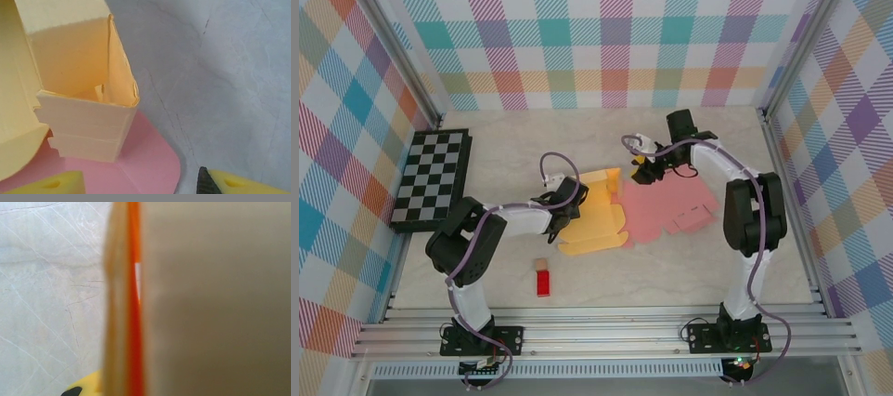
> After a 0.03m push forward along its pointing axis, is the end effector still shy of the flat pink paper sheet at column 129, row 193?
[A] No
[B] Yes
[B]
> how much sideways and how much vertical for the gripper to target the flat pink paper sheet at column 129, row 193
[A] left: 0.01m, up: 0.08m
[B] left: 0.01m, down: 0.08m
[B]
